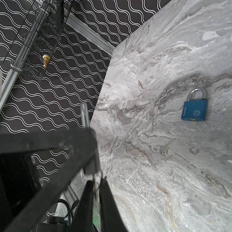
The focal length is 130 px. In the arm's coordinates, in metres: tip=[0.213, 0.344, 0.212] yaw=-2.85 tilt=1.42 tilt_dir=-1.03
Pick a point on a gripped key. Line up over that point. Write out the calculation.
Gripped key: pixel (93, 172)
Going straight down, the gripper lands at: (95, 187)
Offset right in the picture ~ 0.016 m
Offset up in the picture ~ 0.000 m
Picture right, in the arm's axes = (cos(yaw), sin(yaw)) = (cos(-2.85), sin(-2.85)) = (-0.958, -0.287)
Picture up, in the arm's axes = (-sin(yaw), cos(yaw)) = (0.287, -0.958)
Move = offset right * picture right + offset up * picture up = 0.016 * (-0.958, -0.287) + 0.000 * (0.287, -0.958) = (-0.015, -0.005) m
New position = tip + move = (0.213, 0.344) + (-0.015, -0.005) = (0.198, 0.339) m
Distance to move = sqrt((-0.015)**2 + (-0.005)**2) = 0.016 m
Lined up before the move (within 0.02 m)? 0.016 < 0.02, so yes
